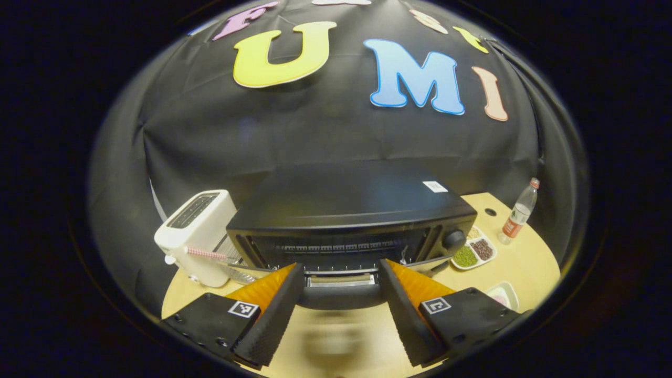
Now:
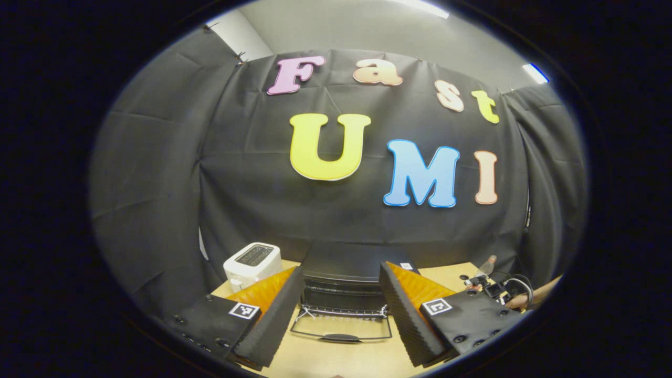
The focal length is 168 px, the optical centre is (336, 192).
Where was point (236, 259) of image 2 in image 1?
[170, 224]
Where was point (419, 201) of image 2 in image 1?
[419, 103]
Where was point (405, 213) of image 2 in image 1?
[403, 118]
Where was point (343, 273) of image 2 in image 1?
[321, 209]
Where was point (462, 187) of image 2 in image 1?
[468, 96]
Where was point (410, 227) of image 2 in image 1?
[414, 140]
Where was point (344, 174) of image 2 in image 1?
[308, 71]
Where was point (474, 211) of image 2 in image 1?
[486, 127]
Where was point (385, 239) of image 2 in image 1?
[382, 157]
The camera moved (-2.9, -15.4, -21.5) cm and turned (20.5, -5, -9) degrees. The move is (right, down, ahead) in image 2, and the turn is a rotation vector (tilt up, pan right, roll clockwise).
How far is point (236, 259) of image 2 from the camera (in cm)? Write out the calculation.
Same point in image 1: (170, 224)
Lens distortion: too large to triangulate
Depth by eye: about 45.1 cm
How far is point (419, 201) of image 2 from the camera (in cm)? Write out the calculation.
Same point in image 1: (419, 103)
Lens distortion: too large to triangulate
Depth by eye: about 69.0 cm
